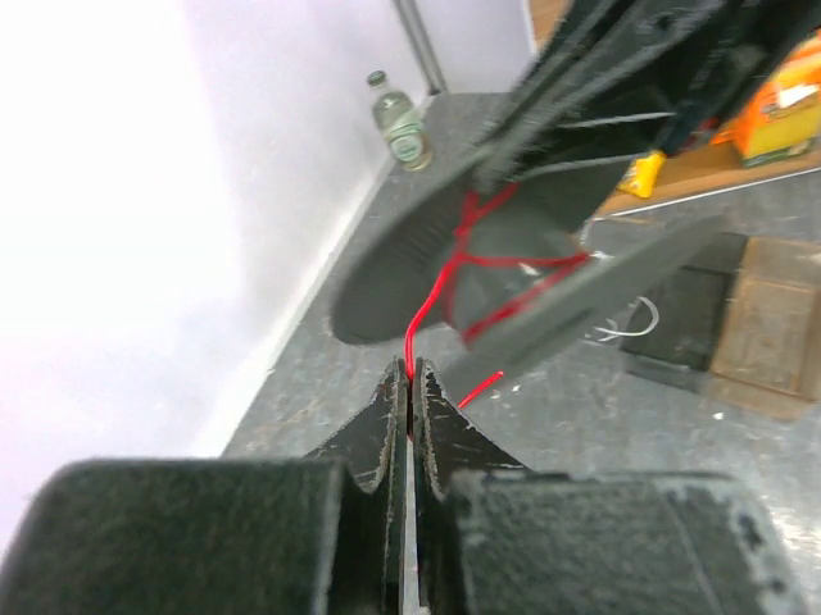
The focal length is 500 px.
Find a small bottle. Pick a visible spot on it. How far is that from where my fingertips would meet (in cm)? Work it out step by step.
Where the fingertips would meet: at (410, 374), depth ≈ 14.9 cm
Small bottle: at (400, 124), depth ≈ 76.0 cm
Ahead = object depth − fingertip depth = 76.0 − 14.9 = 61.1 cm
Right of the fingertips ≈ -2.4 cm
Down from the fingertips ≈ -29.8 cm
Total distance = √(ahead² + right² + down²) = √(61.1² + (-2.4)² + (-29.8)²) = 68.0 cm
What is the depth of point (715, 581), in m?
0.029
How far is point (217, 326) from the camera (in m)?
0.683
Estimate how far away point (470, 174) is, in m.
0.197
